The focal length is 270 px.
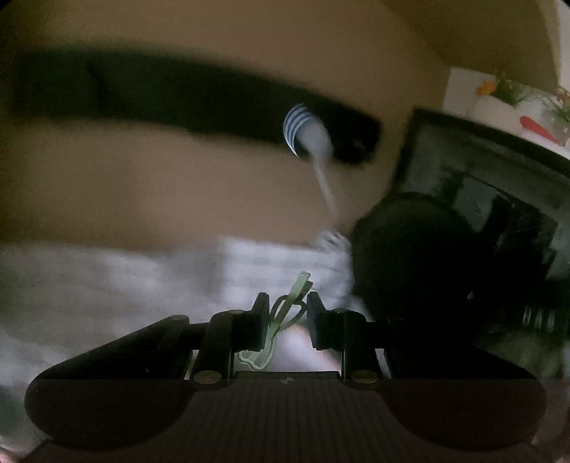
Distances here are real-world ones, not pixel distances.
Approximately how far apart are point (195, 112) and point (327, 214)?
0.27 meters

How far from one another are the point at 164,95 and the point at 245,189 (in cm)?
16.3

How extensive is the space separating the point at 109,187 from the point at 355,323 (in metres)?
0.29

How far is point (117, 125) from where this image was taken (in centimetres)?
22.4

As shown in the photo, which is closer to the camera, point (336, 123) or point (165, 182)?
point (165, 182)

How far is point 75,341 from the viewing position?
22.9cm

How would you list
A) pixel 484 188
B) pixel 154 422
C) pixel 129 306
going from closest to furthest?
1. pixel 154 422
2. pixel 484 188
3. pixel 129 306

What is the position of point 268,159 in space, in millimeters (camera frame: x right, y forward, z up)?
(-27, 343, 100)

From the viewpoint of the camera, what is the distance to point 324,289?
45.0cm

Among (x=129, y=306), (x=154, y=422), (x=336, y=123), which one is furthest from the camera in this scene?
(x=336, y=123)

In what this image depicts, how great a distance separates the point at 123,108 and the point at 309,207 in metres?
0.30

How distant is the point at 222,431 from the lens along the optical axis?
42 mm

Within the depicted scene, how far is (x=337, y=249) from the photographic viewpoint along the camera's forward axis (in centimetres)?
40.6

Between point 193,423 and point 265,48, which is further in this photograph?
point 265,48

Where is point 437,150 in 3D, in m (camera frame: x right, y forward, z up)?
(0.190, 0.289, 0.108)

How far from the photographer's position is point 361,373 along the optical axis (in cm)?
6.2

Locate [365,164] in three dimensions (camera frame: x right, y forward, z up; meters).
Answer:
(0.128, 0.421, 0.117)

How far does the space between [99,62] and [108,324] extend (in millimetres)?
313

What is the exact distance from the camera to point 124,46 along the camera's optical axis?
0.597ft

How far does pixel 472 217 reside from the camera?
0.26 meters

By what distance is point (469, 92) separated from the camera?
0.37 meters

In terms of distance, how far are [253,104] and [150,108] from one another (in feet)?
0.40

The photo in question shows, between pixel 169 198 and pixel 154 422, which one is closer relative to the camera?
pixel 154 422
